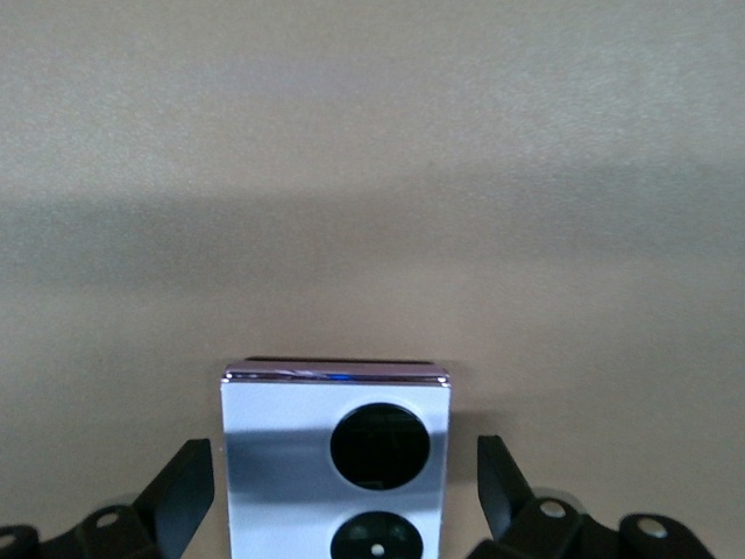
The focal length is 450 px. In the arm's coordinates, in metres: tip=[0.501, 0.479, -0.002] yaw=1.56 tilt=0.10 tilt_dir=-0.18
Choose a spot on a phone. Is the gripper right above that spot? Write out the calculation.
Phone: pixel (335, 448)
Where the gripper would land: (345, 445)
Offset right in the picture ~ -0.001 m
Offset up in the picture ~ 0.012 m
Picture right, in the arm's axes = (cos(yaw), sin(yaw)) = (cos(1.56), sin(1.56)) = (0.011, 1.000)
Picture up, in the arm's axes = (-sin(yaw), cos(yaw)) = (-1.000, 0.011)
Move = offset right * picture right + offset up * picture up = -0.001 * (0.011, 1.000) + 0.012 * (-1.000, 0.011) = (-0.012, -0.001) m
New position = tip + move = (0.501, 0.479) + (-0.012, -0.001) = (0.489, 0.478) m
Length of the move = sqrt((-0.012)**2 + (-0.001)**2) = 0.012 m
Lined up (within 0.02 m)? 0.012 < 0.02, so yes
